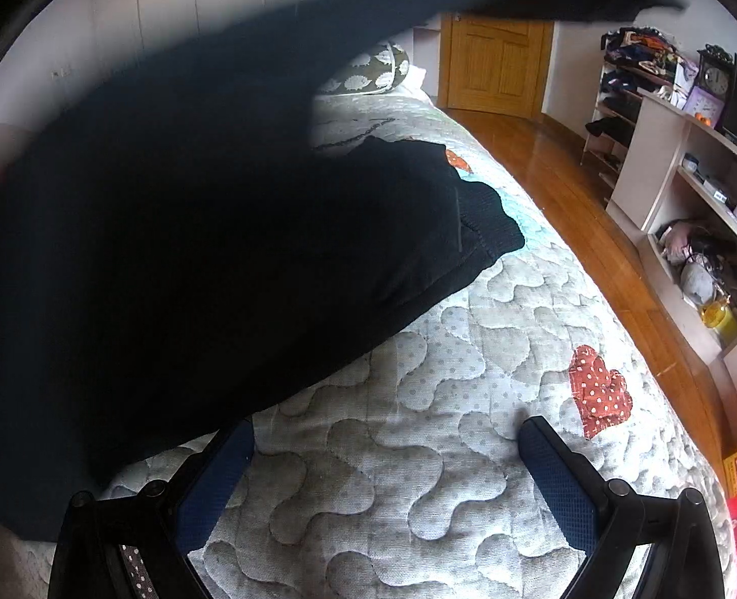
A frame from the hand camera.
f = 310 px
The point at (291, 379) has a depth from the camera of 0.11 meters.
Given the point at (594, 115) and the point at (550, 112), the farther one from the lens is the point at (550, 112).
The distance between the lens and the point at (597, 145) is 1.43 meters.
Of the two, the point at (508, 587) and the point at (542, 199), the farther is the point at (542, 199).
